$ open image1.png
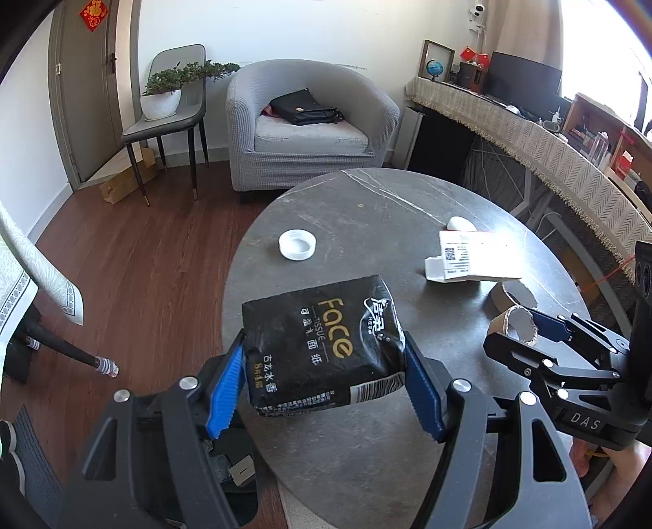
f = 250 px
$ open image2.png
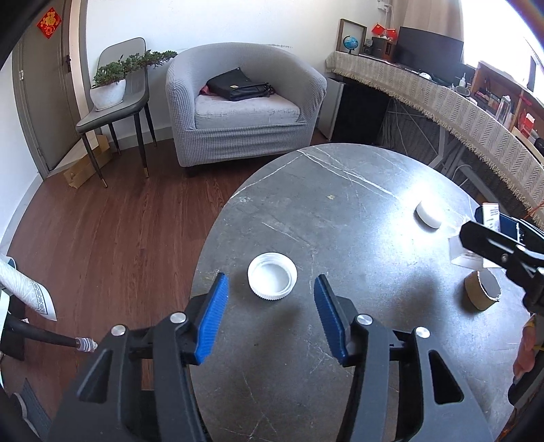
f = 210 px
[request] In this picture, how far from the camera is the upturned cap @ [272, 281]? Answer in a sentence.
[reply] The depth of the upturned cap @ [272, 281] is 13.1 centimetres.
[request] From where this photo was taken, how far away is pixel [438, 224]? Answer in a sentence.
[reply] The range from the camera to pixel [438, 224] is 18.4 centimetres.
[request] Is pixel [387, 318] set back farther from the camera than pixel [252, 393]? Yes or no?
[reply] Yes.
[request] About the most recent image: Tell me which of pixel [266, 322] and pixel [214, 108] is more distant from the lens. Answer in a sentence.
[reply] Of pixel [266, 322] and pixel [214, 108], the one sitting further away is pixel [214, 108].
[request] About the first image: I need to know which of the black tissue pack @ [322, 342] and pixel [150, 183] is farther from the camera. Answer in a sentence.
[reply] Of the two, the black tissue pack @ [322, 342] and pixel [150, 183], the farther is pixel [150, 183].
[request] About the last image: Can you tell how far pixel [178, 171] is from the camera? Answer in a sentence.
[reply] Seen from the camera, pixel [178, 171] lies at a depth of 105.3 centimetres.
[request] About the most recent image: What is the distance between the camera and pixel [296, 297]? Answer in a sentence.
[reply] Pixel [296, 297] sits 13.0 centimetres from the camera.
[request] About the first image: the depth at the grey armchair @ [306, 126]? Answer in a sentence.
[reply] In camera coordinates, the grey armchair @ [306, 126] has a depth of 95.7 centimetres.
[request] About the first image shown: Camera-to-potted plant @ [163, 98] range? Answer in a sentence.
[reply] The potted plant @ [163, 98] is at a depth of 77.9 centimetres.
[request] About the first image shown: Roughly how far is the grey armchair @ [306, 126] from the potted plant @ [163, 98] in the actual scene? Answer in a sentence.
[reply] The grey armchair @ [306, 126] and the potted plant @ [163, 98] are 72.0 centimetres apart.
